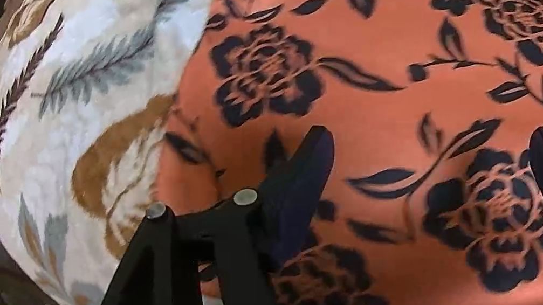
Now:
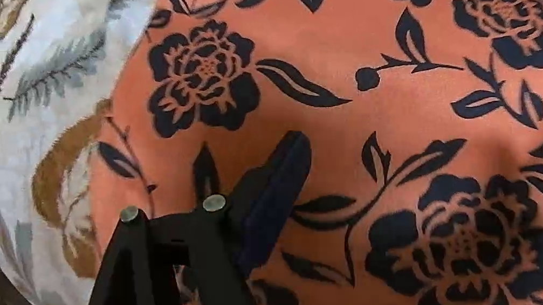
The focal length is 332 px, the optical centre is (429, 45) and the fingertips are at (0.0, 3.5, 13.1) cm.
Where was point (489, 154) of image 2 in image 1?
[521, 132]
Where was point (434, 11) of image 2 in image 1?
[468, 19]
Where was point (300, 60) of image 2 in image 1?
[357, 58]
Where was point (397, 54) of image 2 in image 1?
[440, 54]
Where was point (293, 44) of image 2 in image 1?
[349, 45]
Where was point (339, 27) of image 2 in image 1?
[389, 31]
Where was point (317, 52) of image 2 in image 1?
[371, 51]
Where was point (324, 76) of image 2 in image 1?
[379, 71]
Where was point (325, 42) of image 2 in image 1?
[378, 43]
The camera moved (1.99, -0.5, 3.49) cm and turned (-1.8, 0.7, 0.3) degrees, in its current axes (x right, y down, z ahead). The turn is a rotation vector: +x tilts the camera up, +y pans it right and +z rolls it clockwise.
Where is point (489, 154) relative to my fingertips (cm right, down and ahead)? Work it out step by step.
In image 1: (521, 132)
Lens distortion: small
Corrected for the turn = (521, 132) rotated by (1.8, -0.7, -0.3) degrees = (516, 120)
Shift in y = 120 - 154 = -34 px
Pixels from centre = 120 - 45 = 75 px
Depth = (focal length × move down - pixels from centre × move ahead) / shift = (332 × (-0.5) - 75 × 3.49) / (-34) = (-166 - 261.75) / (-34) = -427.75 / (-34) = 12.6 cm
Right of the camera ≈ 2.4 cm
Down from the camera ≈ 4.4 cm
From the fingertips = (right, down, depth) - fingertips = (2.4, 4.4, 12.6) - (0.0, 3.5, 13.1) = (2.4, 0.9, -0.5) cm
Between the fingers? maybe
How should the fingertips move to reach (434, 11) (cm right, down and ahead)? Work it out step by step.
In image 1: (468, 19)
Lens distortion: small
Corrected for the turn = (468, 19) rotated by (1.8, -0.7, -0.3) degrees = (464, 8)
Shift in x = 464 - 434 = 30 px
Pixels from centre = 464 - 429 = 35 px
Depth = (focal length × move right - pixels from centre × move ahead) / shift = (332 × 1.99 - 35 × 3.49) / 30 = (660.68 - 122.15) / 30 = 538.53 / 30 = 18.0 cm
Right of the camera = (x - centre x) × depth / focal length = (434 - 429) × 18.0 / 332 = 0.3 cm
Down from the camera = (y - centre y) × depth / focal length = (11 - 45) × 18.0 / 332 = -1.8 cm
From the fingertips = (right, down, depth) - fingertips = (0.3, -1.8, 18.0) - (0.0, 3.5, 13.1) = (0.3, -5.3, 4.9) cm
Between the fingers? no
